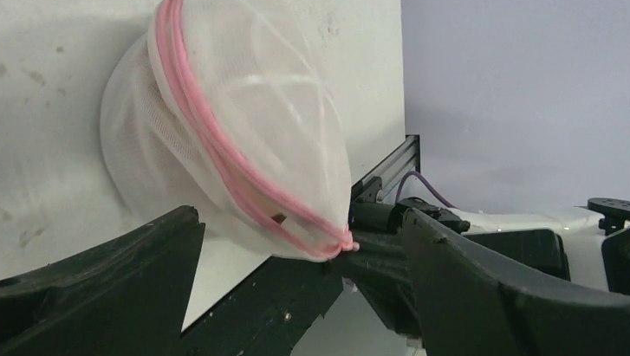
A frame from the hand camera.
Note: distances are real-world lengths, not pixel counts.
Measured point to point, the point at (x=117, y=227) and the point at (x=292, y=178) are 14.8 cm apart.
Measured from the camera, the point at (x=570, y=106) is 61.4 cm away.
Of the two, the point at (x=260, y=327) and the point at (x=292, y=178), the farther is the point at (x=260, y=327).
